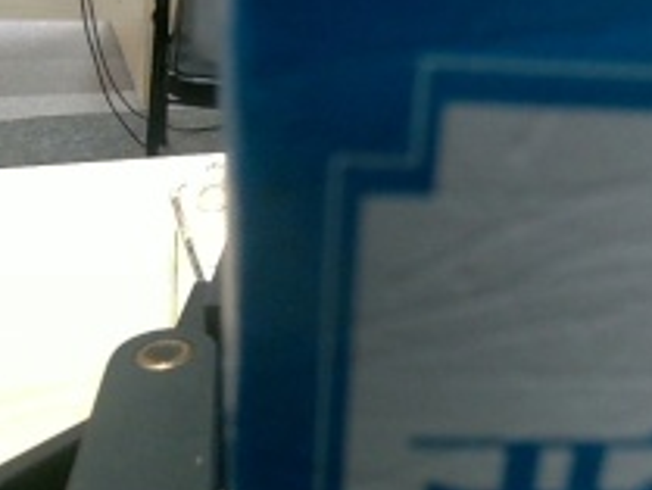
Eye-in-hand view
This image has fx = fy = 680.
How far is the point at x=129, y=185 from where the picture was taken? The point at x=129, y=185 has a depth from the camera of 47.3 cm.
If I'm looking through this camera, how far away is the point at x=14, y=248? The range from the camera to the point at x=14, y=248 is 40.9 cm.
please estimate depth for the point at x=60, y=304 The camera is separated from the point at x=60, y=304 by 38.6 cm.
More than 11 cm between the camera and the point at x=357, y=195? True or false? False
Give me the range from the camera to the point at x=38, y=388. The distance between the lens and the point at x=38, y=388 is 34.5 cm.
I need the actual distance from the point at x=20, y=241 to the point at x=92, y=276, not the on-screen one. The distance of the point at x=20, y=241 from the point at x=92, y=276 is about 5.2 cm.
